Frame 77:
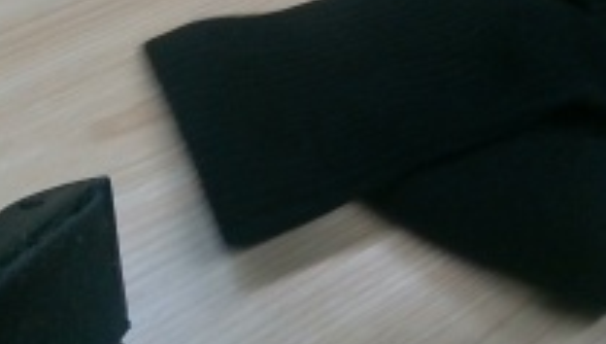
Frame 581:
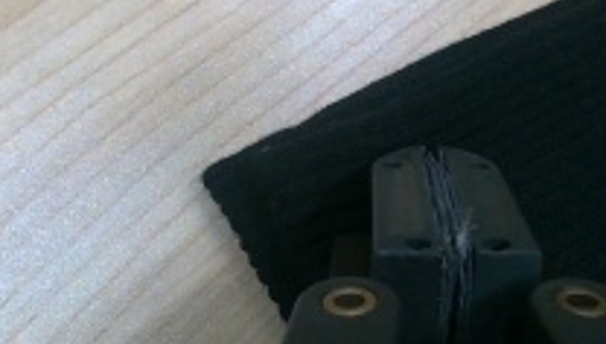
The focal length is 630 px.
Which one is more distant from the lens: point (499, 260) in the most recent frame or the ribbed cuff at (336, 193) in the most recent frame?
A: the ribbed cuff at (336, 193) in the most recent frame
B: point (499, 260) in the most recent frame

A

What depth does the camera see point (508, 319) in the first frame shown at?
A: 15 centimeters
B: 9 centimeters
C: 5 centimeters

A

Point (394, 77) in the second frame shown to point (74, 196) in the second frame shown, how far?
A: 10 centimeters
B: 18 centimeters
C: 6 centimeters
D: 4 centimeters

C

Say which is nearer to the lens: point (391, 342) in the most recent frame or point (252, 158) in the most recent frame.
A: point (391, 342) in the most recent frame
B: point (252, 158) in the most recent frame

A

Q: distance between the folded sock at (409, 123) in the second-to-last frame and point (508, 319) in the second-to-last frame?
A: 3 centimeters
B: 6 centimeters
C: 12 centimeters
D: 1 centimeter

B

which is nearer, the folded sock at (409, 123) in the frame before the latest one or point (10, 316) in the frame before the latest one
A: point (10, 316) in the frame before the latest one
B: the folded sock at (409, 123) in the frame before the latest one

A

